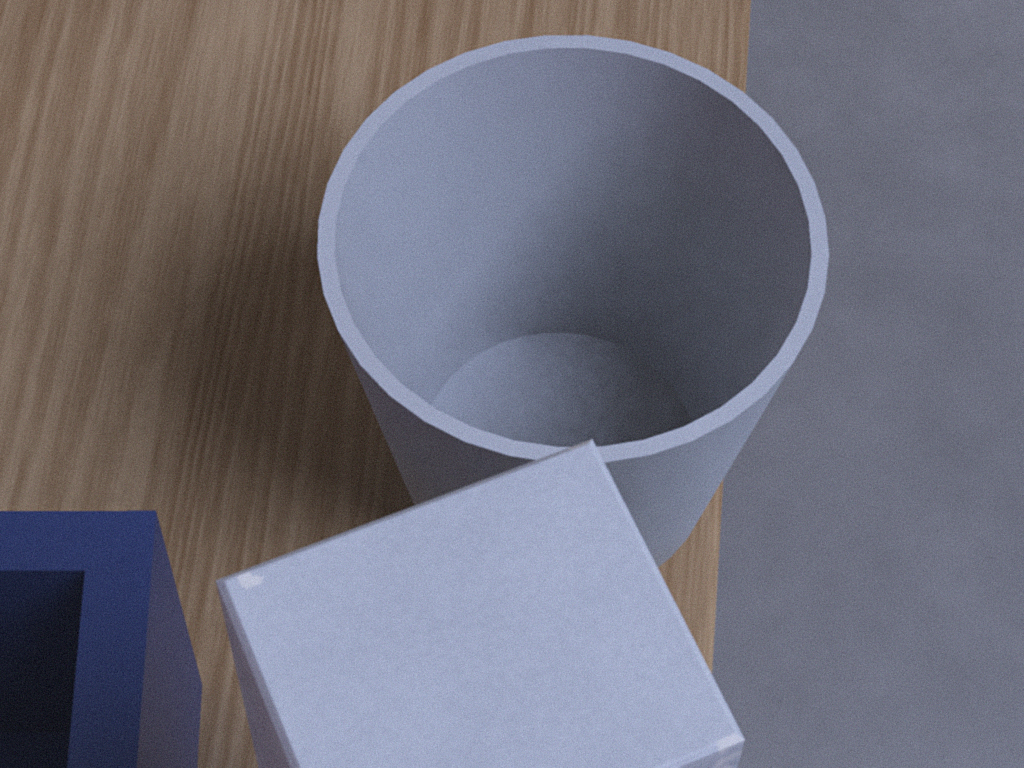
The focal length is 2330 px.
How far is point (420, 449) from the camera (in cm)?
40.7
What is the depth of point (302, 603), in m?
0.246
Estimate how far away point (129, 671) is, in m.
0.373
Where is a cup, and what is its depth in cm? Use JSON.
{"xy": [572, 269], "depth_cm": 47.3}
